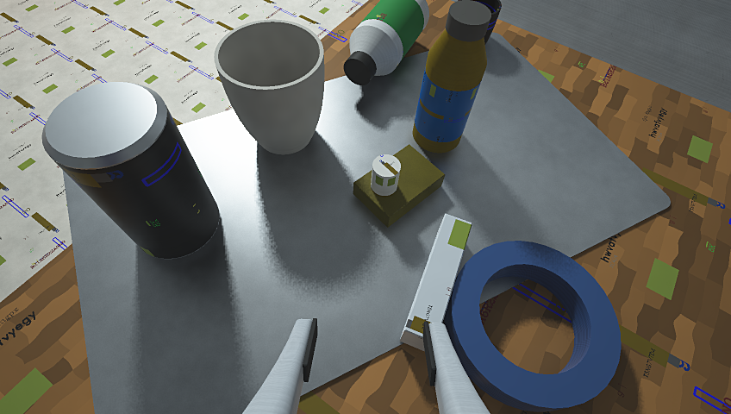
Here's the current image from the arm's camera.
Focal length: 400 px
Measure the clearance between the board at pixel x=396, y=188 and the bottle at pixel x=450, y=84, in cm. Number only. 2
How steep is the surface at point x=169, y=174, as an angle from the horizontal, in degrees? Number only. 90
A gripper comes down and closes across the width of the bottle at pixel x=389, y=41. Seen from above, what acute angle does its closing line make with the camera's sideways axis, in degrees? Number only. 23
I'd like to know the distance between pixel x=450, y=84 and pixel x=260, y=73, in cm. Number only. 17
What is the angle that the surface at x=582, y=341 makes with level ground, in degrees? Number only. 90
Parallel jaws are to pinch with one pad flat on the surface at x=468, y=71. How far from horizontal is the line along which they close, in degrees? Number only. 23
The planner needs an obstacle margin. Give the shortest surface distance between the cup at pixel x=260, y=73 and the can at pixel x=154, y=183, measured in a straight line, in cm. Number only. 5
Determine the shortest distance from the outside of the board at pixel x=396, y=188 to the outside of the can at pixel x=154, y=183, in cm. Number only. 11
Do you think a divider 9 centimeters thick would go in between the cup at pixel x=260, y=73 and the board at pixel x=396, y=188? no
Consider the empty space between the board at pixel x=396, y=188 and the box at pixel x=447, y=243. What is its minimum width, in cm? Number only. 3
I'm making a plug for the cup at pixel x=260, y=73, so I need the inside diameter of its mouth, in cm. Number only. 8
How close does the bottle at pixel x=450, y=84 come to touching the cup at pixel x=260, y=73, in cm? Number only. 8
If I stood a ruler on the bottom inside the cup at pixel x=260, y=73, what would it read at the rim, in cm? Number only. 8
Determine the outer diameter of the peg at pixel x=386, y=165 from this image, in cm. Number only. 2
